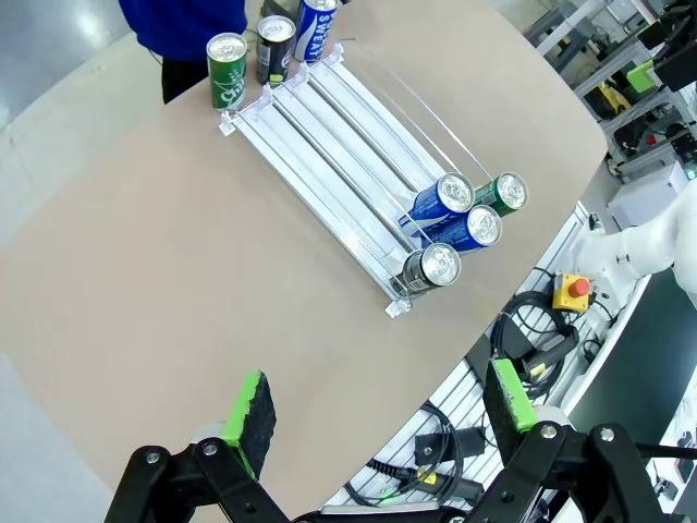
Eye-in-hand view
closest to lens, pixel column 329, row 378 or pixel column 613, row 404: pixel column 329, row 378
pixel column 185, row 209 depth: 51.6 centimetres
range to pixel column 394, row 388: 54.9 centimetres
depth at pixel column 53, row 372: 43.0 centimetres
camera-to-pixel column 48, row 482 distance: 101.6 centimetres
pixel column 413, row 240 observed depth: 57.7 centimetres
